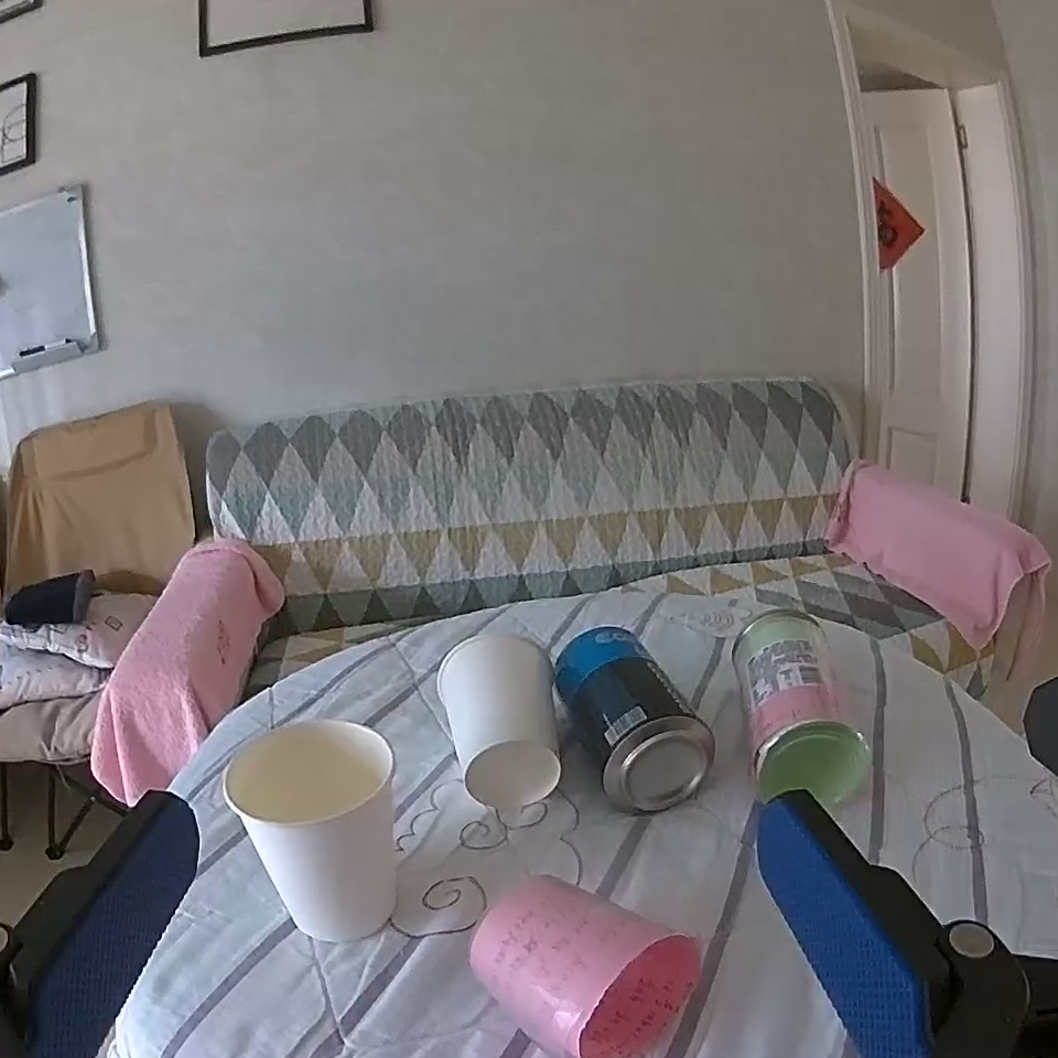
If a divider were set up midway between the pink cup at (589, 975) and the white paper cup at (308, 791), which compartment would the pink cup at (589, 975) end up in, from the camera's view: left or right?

Right.

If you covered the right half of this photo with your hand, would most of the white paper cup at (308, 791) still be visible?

Yes.

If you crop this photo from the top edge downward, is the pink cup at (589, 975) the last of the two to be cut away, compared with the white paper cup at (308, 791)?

Yes.

